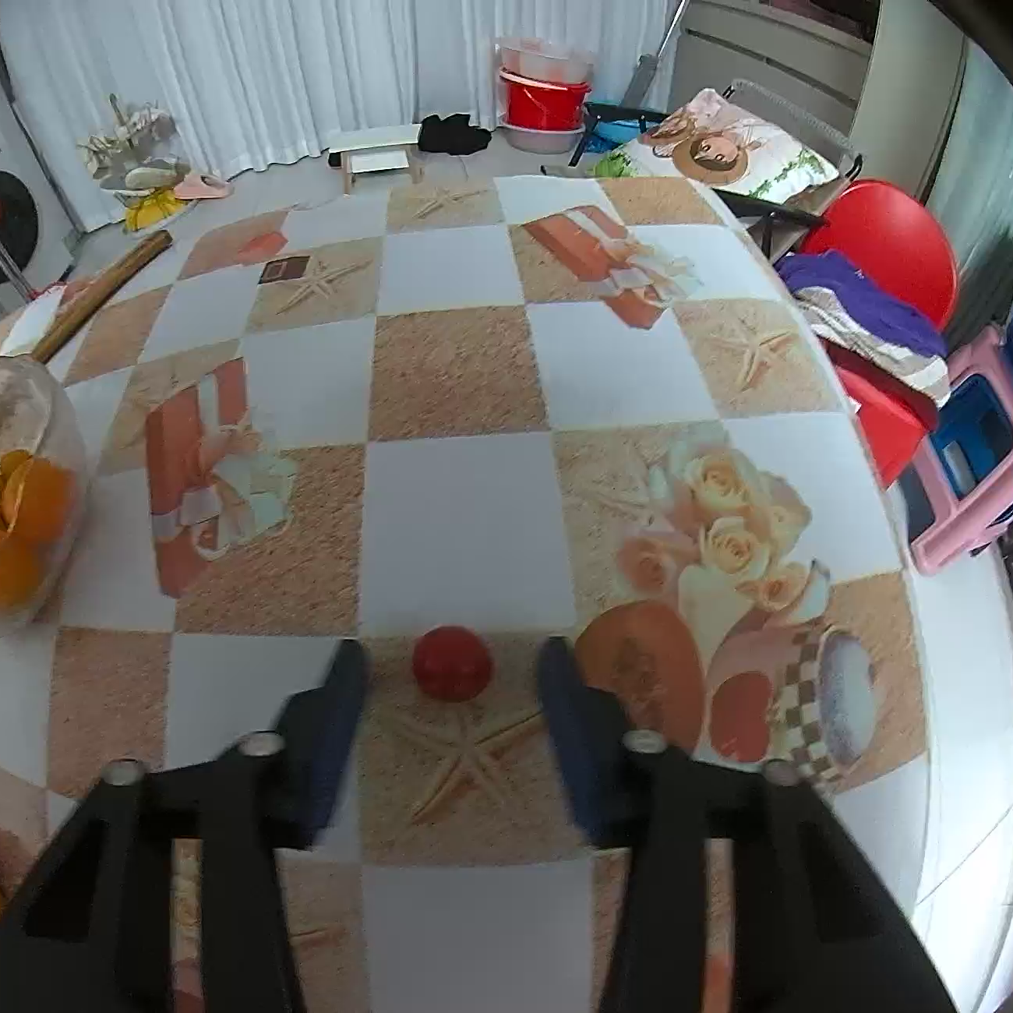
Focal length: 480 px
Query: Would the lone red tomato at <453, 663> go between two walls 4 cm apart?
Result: Yes.
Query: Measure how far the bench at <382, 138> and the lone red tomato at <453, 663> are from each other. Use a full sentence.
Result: The distance of the bench at <382, 138> from the lone red tomato at <453, 663> is about 166.9 cm.
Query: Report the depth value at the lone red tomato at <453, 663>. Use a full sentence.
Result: The photo places the lone red tomato at <453, 663> at a depth of 11.3 cm.
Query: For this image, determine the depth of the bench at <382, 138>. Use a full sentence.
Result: The camera is separated from the bench at <382, 138> by 114.2 cm.
